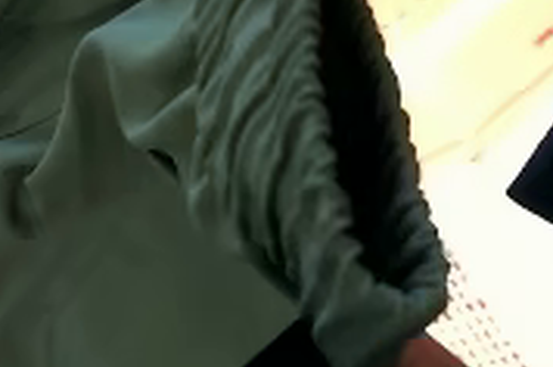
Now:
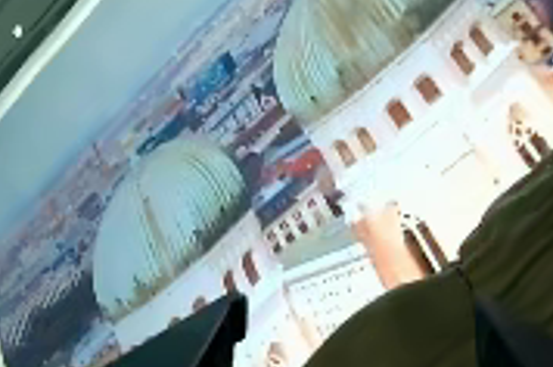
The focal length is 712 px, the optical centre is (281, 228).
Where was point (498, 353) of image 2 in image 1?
on the gripper
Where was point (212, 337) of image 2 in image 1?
on the gripper
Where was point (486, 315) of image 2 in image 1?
on the gripper
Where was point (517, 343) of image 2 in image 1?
on the gripper
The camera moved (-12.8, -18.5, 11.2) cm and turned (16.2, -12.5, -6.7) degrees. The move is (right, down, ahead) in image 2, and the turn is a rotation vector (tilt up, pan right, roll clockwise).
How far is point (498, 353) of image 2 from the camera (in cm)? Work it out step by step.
Same point in image 1: it moves with the camera, so can't triangulate
Depth ≈ 13.9 cm
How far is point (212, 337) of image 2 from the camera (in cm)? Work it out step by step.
Same point in image 1: it moves with the camera, so can't triangulate
Depth ≈ 13.8 cm
